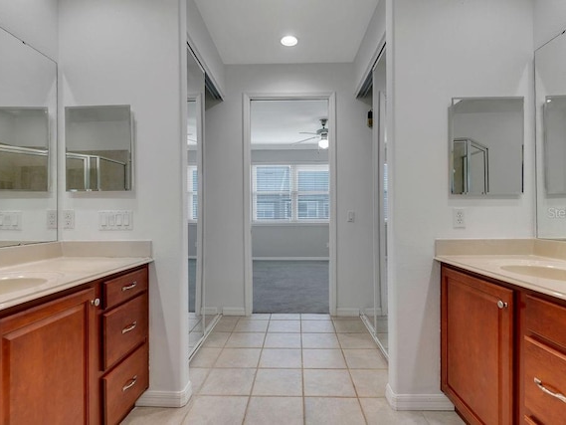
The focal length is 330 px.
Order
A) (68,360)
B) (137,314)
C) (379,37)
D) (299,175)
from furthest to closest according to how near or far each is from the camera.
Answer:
(299,175)
(379,37)
(137,314)
(68,360)

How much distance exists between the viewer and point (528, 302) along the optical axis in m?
1.25

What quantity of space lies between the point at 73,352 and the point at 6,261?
67cm

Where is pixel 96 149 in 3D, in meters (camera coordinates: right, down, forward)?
(-1.10, -0.37, 1.99)

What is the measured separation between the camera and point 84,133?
6.54 feet

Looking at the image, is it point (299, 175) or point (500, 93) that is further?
point (299, 175)

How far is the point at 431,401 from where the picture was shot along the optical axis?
1.88m

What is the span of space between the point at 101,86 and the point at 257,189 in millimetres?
5861

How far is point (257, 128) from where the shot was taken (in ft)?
20.5

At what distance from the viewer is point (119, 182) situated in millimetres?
1971

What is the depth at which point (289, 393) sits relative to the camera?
2.06 metres

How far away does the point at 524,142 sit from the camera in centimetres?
192

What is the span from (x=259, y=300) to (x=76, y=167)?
2829mm

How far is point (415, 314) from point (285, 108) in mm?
3918

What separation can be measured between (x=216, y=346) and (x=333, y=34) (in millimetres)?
2890

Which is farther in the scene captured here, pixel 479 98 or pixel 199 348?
pixel 199 348

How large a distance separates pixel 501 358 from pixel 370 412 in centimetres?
82

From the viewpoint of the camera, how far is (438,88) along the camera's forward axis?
1.92m

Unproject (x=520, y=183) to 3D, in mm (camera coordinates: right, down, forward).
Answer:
(1384, -168, 1909)

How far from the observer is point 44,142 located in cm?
194

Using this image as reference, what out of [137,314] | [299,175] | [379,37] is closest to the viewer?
[137,314]

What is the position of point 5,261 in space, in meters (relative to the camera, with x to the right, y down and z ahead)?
(-1.36, 0.24, 1.65)

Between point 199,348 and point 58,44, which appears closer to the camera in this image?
point 58,44
